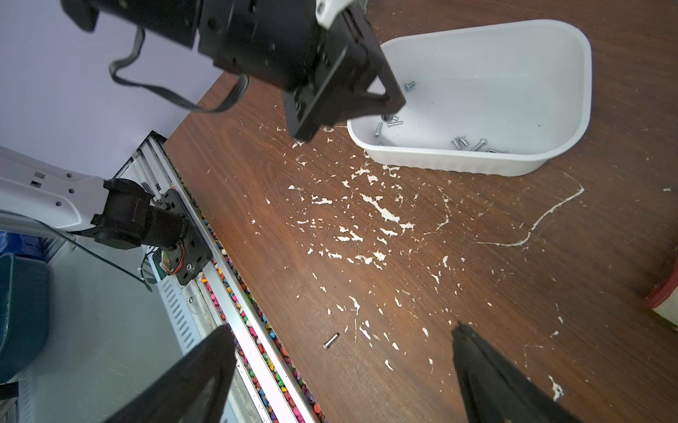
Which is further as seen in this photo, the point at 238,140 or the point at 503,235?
the point at 238,140

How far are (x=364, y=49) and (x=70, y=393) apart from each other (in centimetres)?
70.0

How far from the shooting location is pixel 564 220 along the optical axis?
9.99 inches

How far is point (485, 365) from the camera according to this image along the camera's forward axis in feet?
0.249

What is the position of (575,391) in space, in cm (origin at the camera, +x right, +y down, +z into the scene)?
(21.3, 15.8, 21.5)

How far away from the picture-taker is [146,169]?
0.542 m

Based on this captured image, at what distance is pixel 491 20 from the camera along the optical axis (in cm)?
35.7

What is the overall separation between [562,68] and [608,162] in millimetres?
107

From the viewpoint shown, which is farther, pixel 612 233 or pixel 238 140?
pixel 238 140

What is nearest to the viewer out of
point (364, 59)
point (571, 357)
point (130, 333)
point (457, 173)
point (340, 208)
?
point (364, 59)

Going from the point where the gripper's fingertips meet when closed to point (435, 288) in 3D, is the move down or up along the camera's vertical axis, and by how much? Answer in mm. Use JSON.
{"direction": "down", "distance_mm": 40}

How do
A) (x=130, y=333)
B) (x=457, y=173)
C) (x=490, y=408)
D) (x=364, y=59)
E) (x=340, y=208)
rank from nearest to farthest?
(x=490, y=408)
(x=364, y=59)
(x=457, y=173)
(x=340, y=208)
(x=130, y=333)

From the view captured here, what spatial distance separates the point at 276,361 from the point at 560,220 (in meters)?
0.375

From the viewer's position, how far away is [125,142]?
54.8cm

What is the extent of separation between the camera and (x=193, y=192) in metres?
0.479

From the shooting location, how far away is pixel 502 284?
0.843ft

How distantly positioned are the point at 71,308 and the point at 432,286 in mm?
708

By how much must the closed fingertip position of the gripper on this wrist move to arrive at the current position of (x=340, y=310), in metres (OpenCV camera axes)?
(-0.001, 0.077, 0.214)

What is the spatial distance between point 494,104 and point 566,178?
0.389 feet

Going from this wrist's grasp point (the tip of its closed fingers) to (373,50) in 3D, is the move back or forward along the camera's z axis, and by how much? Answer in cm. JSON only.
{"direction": "forward", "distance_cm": 3.8}

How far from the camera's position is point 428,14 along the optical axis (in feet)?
1.316

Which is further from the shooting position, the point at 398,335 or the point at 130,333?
the point at 130,333

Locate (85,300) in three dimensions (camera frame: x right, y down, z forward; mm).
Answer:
(-523, 181, 485)

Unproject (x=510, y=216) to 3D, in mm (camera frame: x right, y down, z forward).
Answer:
(195, 12, 272)

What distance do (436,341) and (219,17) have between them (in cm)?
31.3

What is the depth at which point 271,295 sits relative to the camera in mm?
350

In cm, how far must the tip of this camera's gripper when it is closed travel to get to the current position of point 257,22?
13.7
